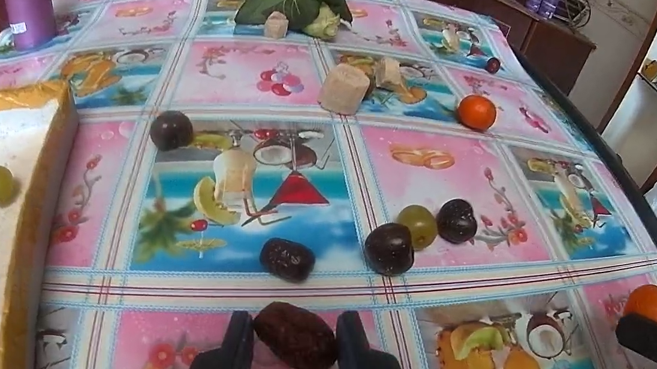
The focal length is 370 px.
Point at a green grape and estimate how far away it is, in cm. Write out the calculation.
Pixel: (416, 218)
Edge pixels: (407, 206), (431, 243)
Size in pixels = √((431 - 407)² + (243 - 206)²) = 44 px
Real size ≈ 2.4 cm
Distance from the camera = focal length × real size / size in pixels = 370 × 2.4 / 44 = 20.2 cm
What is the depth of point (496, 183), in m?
0.251
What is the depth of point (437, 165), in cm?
25.3
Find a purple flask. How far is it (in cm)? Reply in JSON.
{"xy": [33, 7], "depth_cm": 30.2}
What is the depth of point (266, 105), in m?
0.273
